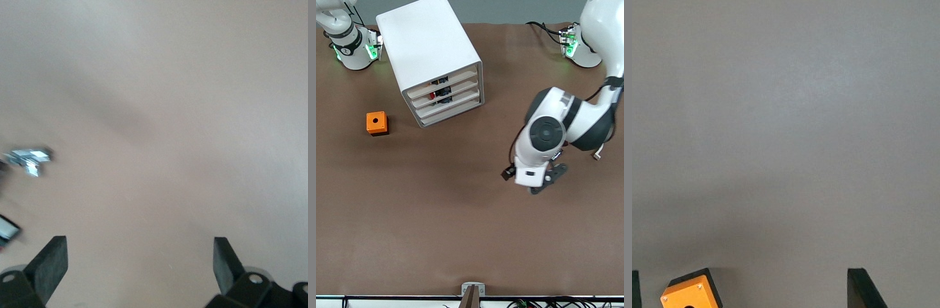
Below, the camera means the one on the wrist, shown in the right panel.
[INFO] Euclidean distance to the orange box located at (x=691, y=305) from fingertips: 45 centimeters
